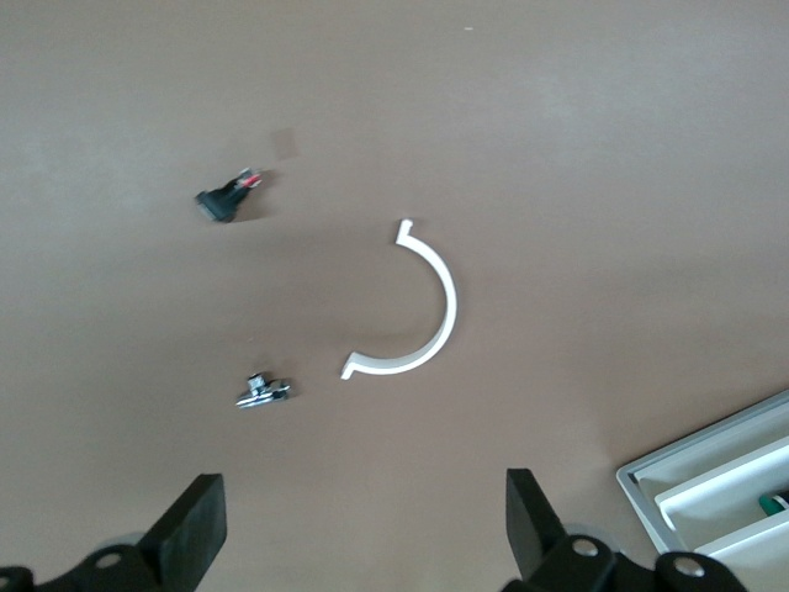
(1) if the hand moves 0.6 meters straight ahead, does it still fall short of the white curved strip
[A] No
[B] Yes
Solution: [A]
(2) Which way should the end effector shift to line up with the white curved strip, left or right?
[A] left
[B] right
Solution: [A]
